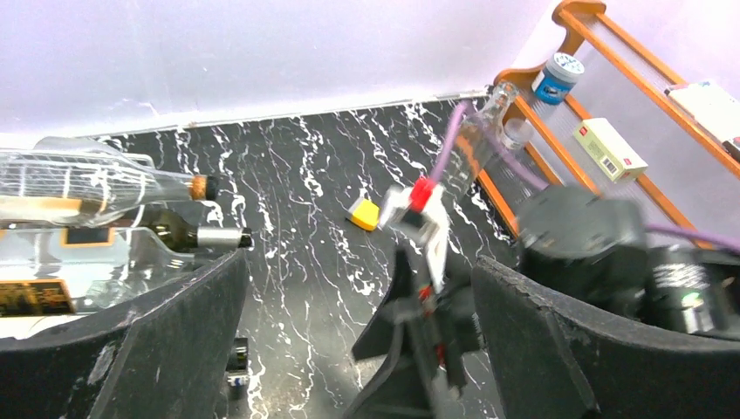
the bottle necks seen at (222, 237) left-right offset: 7.3in left.
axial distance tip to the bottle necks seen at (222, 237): 8.4in.
